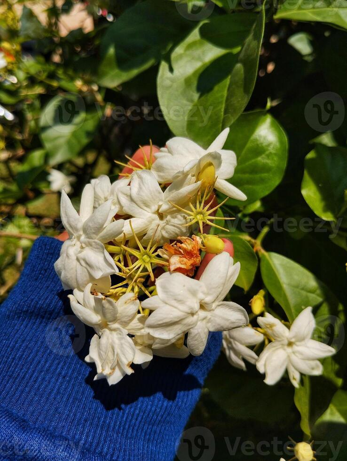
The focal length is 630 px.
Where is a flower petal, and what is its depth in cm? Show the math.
Pixel: (215, 277)
Edges: (206, 305), (223, 251)
Span in the image = sqrt((223 - 206)**2 + (305 - 251)**2) = 57 px
Physical span ~ 2.4 cm
Distance = focal length * physical span / span in the image = 630 * 2.4 / 57 = 26.5 cm
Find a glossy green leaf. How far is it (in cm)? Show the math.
Pixel: (211, 75)
Edges: (177, 135), (247, 13)
Span in the image = sqrt((247 - 177)**2 + (135 - 13)**2) = 141 px
Physical span ~ 7.1 cm
Distance = focal length * physical span / span in the image = 630 * 7.1 / 141 = 31.7 cm
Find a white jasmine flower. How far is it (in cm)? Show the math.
Pixel: (86, 241)
Edges: (80, 289), (91, 186)
Span in the image = sqrt((91 - 80)**2 + (289 - 186)**2) = 104 px
Physical span ~ 4.4 cm
Distance = focal length * physical span / span in the image = 630 * 4.4 / 104 = 26.7 cm
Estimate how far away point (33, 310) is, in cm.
32.6
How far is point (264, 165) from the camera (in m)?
0.316
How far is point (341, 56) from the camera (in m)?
0.338
